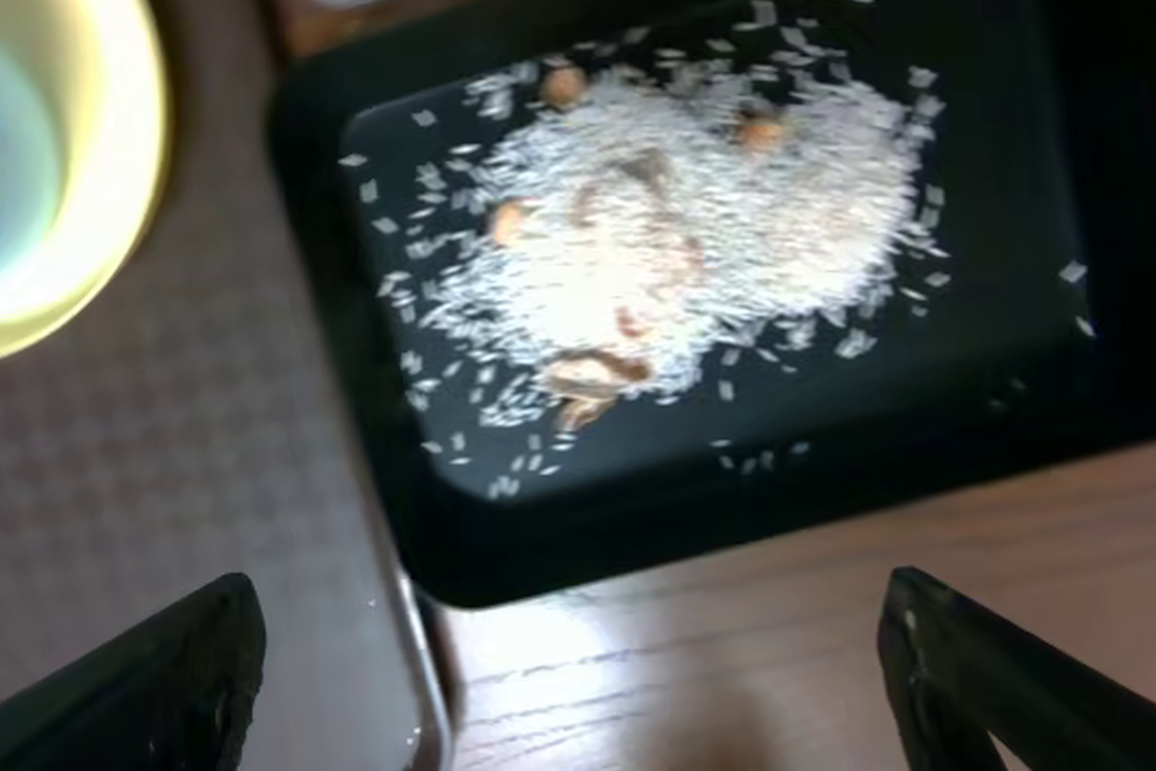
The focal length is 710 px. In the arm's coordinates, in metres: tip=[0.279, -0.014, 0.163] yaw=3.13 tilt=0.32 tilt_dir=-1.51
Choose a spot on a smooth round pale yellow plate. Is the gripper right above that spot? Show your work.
Smooth round pale yellow plate: pixel (77, 31)
Where the gripper would land: (571, 420)
Offset right in the picture ≈ -0.172 m
Offset up in the picture ≈ 0.138 m
Picture right, in the arm's axes = (cos(yaw), sin(yaw)) = (cos(3.13), sin(3.13)) = (-1.000, 0.012)
Picture up, in the arm's axes = (-sin(yaw), cos(yaw)) = (-0.012, -1.000)
Move = offset right × picture right + offset up × picture up = -0.172 × (-1.000, 0.012) + 0.138 × (-0.012, -1.000) = (0.170, -0.140) m
Goal = tip + move = (0.279, -0.014) + (0.170, -0.140) = (0.449, -0.154) m
Distance to move = √(0.170² + (-0.140)²) = 0.220 m
Lined up (within 0.02 m)? 0.220 ≥ 0.02, so no
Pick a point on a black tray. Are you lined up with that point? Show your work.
Black tray: pixel (987, 393)
Where the gripper would land: (571, 420)
Offset right in the picture ≈ 0.154 m
Offset up in the picture ≈ 0.011 m
Picture right, in the arm's axes = (cos(yaw), sin(yaw)) = (cos(3.13), sin(3.13)) = (-1.000, 0.012)
Picture up, in the arm's axes = (-sin(yaw), cos(yaw)) = (-0.012, -1.000)
Move = offset right × picture right + offset up × picture up = 0.154 × (-1.000, 0.012) + 0.011 × (-0.012, -1.000) = (-0.154, -0.009) m
Goal = tip + move = (0.279, -0.014) + (-0.154, -0.009) = (0.125, -0.023) m
Distance to move = √((-0.154)² + (-0.009)²) = 0.154 m
Lined up (within 0.02 m)? 0.154 ≥ 0.02, so no
